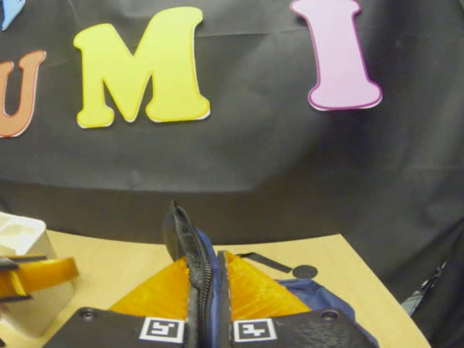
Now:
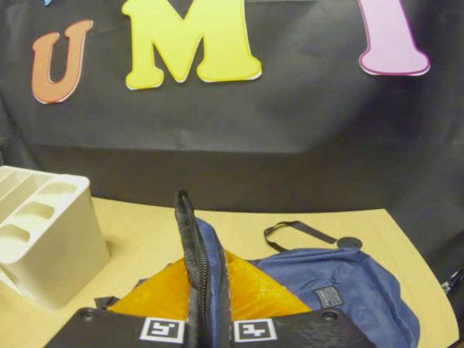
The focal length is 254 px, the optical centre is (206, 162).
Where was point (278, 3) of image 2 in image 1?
[229, 36]
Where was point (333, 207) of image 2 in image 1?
[287, 236]
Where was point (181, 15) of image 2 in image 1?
[131, 51]
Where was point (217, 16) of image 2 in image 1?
[166, 52]
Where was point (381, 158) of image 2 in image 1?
[332, 188]
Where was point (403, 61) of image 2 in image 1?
[354, 94]
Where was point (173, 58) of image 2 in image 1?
[122, 96]
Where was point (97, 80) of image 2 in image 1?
[50, 116]
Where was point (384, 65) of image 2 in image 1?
[333, 99]
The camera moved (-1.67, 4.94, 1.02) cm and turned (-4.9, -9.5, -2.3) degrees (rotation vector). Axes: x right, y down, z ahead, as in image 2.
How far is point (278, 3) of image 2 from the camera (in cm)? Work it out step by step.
Same point in image 1: (229, 36)
Lens distortion: too large to triangulate
Depth by eye ~ 44.3 cm
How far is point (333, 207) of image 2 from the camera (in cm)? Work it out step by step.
Same point in image 1: (287, 236)
Lens distortion: too large to triangulate
Depth by eye ~ 57.8 cm
